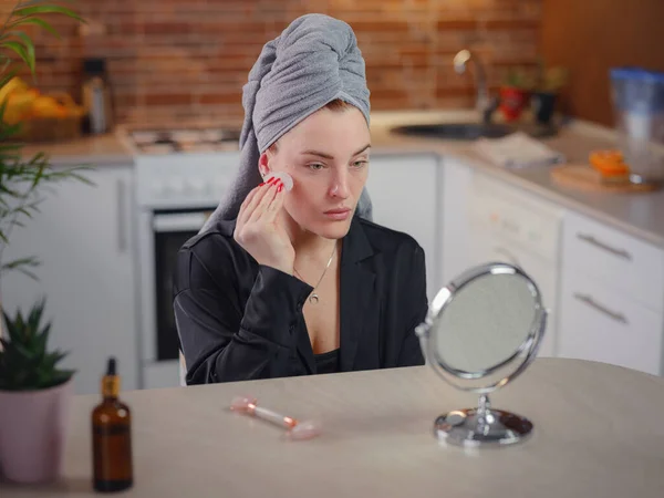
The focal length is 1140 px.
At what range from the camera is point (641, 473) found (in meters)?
1.46

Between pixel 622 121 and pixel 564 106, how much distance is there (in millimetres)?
1236

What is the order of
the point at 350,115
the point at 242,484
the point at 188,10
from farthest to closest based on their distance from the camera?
1. the point at 188,10
2. the point at 350,115
3. the point at 242,484

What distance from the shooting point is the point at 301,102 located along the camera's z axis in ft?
6.49

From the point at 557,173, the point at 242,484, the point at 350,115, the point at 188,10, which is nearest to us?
the point at 242,484

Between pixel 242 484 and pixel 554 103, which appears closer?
pixel 242 484

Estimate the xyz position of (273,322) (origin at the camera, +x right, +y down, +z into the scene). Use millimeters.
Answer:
(-96, 121, 1880)

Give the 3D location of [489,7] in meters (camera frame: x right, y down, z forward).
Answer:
(0.70, -1.07, 5.04)

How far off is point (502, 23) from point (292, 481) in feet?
13.0

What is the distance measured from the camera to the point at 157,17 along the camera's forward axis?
15.3 feet

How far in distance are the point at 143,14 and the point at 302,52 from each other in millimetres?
2866

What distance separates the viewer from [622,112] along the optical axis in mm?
3756

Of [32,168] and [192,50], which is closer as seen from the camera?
[32,168]

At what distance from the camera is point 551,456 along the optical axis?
1512 mm

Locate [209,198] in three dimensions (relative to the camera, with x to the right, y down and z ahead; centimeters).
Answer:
(-44, -18, 414)

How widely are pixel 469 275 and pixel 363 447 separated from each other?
0.27m

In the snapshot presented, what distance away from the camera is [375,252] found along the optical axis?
7.15 feet

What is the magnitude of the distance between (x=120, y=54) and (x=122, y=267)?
1.03 meters

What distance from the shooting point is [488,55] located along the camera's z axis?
16.7 ft

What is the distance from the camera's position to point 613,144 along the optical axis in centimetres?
441

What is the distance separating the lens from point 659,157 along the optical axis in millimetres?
3805

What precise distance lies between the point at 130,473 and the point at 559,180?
2.50m
